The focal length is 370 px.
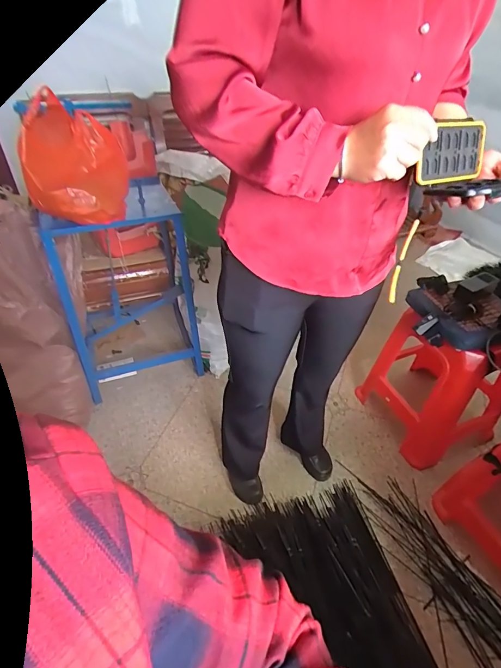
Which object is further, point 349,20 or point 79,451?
point 349,20

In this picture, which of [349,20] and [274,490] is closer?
[349,20]

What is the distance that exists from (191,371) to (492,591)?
1.30 meters

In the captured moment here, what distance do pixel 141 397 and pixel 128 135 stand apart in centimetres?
129.6

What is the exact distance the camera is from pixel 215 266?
1.44 m

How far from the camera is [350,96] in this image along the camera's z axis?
0.46 meters

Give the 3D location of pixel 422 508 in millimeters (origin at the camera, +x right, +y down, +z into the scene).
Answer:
(570, 577, 1220)

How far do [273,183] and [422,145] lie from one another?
18.0 centimetres

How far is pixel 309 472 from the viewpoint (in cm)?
129.3

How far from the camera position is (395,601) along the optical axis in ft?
3.22

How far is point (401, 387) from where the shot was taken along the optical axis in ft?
5.88

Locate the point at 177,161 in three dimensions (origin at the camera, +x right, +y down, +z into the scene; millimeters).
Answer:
(-431, -1017, 2164)

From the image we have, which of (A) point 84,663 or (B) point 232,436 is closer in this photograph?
(A) point 84,663

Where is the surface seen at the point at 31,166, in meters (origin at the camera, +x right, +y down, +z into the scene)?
(-0.653, -0.499, 1.096)

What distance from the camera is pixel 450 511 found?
1165 mm

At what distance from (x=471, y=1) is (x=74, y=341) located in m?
1.39

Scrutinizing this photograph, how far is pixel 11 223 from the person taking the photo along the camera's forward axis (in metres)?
1.16

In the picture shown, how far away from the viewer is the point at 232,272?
692 mm

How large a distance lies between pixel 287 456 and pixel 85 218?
3.432ft

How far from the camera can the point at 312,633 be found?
248 millimetres

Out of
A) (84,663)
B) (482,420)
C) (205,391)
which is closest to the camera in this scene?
(84,663)

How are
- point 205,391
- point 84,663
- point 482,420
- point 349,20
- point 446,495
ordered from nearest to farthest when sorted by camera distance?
point 84,663
point 349,20
point 446,495
point 482,420
point 205,391

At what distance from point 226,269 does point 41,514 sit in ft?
1.89
